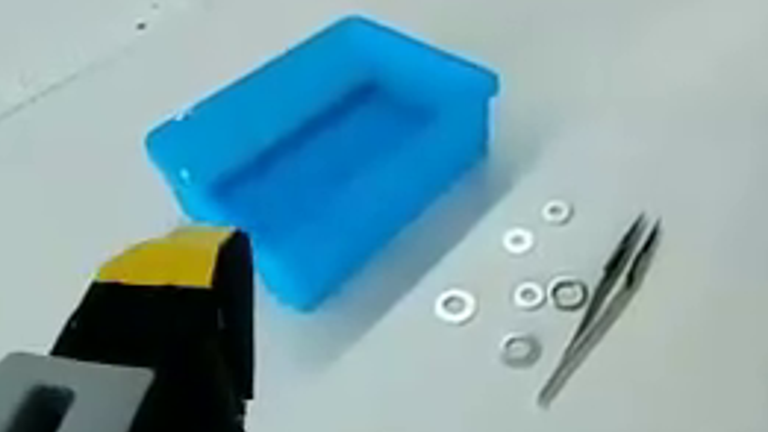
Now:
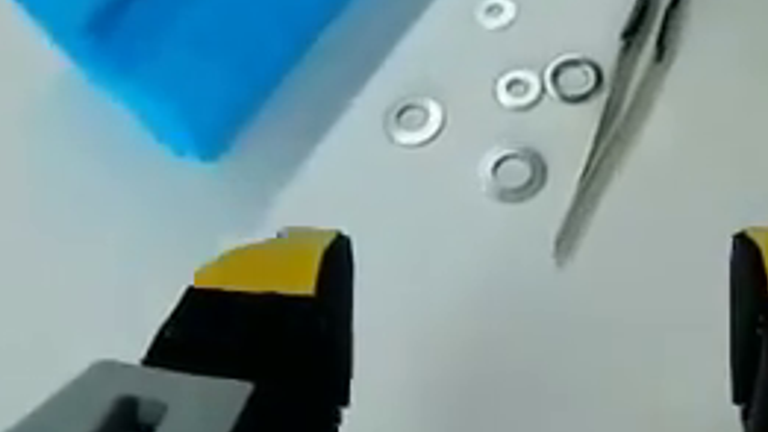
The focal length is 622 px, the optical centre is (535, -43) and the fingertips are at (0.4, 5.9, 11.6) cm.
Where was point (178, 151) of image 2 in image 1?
[281, 299]
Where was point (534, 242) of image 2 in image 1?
[527, 395]
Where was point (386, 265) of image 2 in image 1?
[426, 397]
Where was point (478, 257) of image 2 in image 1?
[488, 405]
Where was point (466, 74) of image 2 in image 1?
[494, 281]
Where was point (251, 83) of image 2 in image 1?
[339, 262]
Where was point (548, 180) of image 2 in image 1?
[541, 357]
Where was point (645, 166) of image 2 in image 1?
[611, 354]
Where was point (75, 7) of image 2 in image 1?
[202, 177]
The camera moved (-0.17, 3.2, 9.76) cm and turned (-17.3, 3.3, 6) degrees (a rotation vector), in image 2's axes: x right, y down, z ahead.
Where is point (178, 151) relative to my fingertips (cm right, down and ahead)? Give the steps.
In image 1: (281, 299)
Lens distortion: too large to triangulate
Depth by eye ~ 17.1 cm
Right of the camera ~ -11.6 cm
Down from the camera ~ 6.3 cm
Offset = (right, down, depth) - fingertips = (-11.6, 6.3, 17.1) - (0.4, 5.9, 11.6) = (-12.0, 0.4, 5.5) cm
Would the fingertips close on that exact spot? no
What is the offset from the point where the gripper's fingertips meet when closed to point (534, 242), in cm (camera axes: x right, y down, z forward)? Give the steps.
In image 1: (527, 395)
Lens distortion: too large to triangulate
Depth by eye ~ 15.8 cm
Right of the camera ~ 0.0 cm
Down from the camera ~ 7.8 cm
Offset = (right, down, depth) - fingertips = (0.0, 7.8, 15.8) - (0.4, 5.9, 11.6) = (-0.4, 1.9, 4.2) cm
Would the fingertips close on that exact spot? no
